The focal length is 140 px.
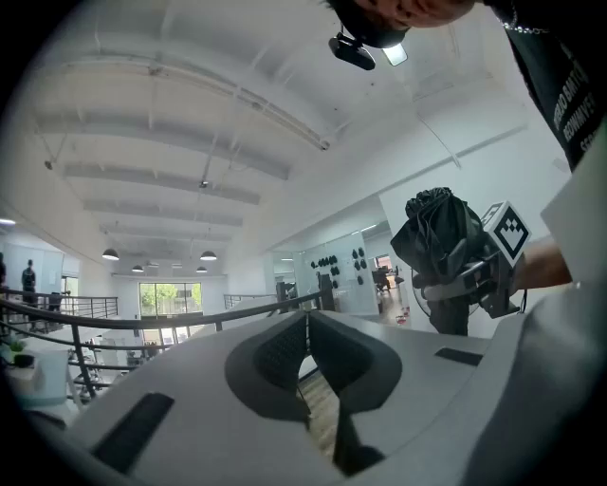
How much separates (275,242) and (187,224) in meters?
3.454

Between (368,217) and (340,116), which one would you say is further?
(368,217)

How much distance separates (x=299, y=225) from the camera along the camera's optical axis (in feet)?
8.883

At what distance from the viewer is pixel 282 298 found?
3.135m

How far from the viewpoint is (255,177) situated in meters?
3.069

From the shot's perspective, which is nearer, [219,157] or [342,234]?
[219,157]

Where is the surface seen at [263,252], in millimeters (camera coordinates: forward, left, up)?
(3964, 1178, -300)

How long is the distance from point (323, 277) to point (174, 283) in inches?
254.50

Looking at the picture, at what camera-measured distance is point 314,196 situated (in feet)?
7.969

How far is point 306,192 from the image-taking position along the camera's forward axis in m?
2.569

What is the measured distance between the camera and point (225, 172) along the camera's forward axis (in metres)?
2.651

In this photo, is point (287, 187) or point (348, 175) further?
point (287, 187)

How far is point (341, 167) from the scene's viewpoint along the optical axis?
2018mm

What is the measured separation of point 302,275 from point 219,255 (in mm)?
3999

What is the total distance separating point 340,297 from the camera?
4098 millimetres

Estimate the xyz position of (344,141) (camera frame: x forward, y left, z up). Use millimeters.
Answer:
(1969, -636, 1604)

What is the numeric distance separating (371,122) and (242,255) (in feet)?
16.343

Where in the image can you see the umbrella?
(439, 234)
